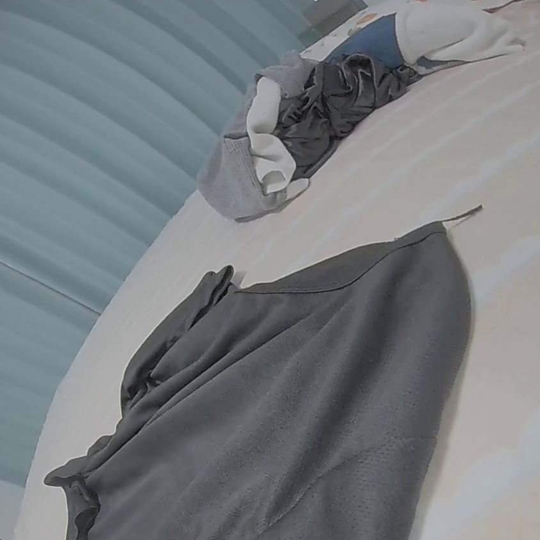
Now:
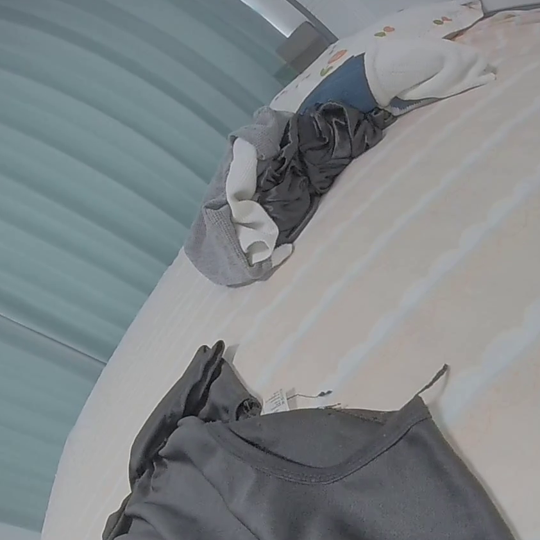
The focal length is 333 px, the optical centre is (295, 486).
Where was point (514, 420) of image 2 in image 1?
[533, 307]
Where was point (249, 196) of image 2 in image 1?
[269, 130]
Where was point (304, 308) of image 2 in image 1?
[318, 230]
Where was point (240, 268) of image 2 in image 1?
[254, 198]
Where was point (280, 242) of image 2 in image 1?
[297, 176]
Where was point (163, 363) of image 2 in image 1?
[164, 299]
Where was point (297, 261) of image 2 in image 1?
[313, 194]
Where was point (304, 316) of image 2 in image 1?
[318, 237]
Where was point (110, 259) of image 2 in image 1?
[114, 208]
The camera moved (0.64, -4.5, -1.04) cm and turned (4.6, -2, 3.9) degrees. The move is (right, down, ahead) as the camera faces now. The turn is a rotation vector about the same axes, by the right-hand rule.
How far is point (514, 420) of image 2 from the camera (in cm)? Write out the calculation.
Same point in image 1: (533, 307)
Lens distortion: too large to triangulate
Depth ≈ 12.4 cm
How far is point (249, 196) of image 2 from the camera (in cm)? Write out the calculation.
Same point in image 1: (269, 130)
Lens distortion: too large to triangulate
Depth ≈ 30.1 cm
